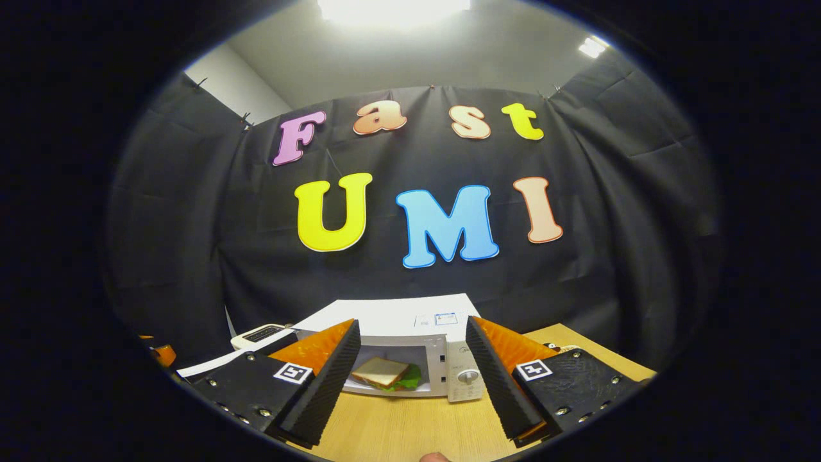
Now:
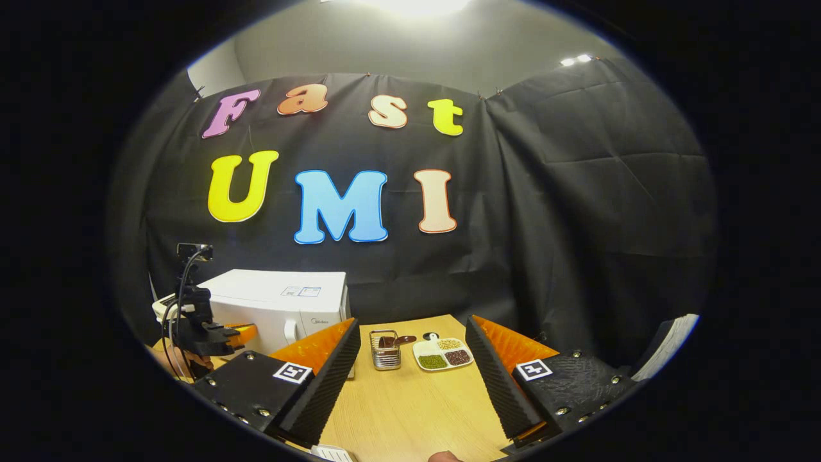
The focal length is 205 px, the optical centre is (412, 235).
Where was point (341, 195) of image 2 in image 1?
[447, 213]
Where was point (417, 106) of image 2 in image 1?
[492, 113]
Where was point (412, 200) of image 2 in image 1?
[516, 211]
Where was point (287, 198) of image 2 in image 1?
[389, 222]
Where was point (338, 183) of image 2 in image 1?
[442, 202]
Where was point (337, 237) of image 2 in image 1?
[449, 258]
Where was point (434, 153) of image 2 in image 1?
[525, 159]
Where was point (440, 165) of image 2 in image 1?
[535, 171]
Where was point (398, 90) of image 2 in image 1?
[468, 99]
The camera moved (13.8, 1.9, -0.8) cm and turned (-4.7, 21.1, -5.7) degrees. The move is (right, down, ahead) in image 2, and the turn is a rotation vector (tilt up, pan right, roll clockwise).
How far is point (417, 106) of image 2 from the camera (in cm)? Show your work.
Same point in image 1: (492, 113)
Lens distortion: too large to triangulate
Depth by eye ≈ 82.6 cm
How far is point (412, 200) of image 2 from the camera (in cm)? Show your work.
Same point in image 1: (516, 211)
Lens distortion: too large to triangulate
Depth by eye ≈ 80.7 cm
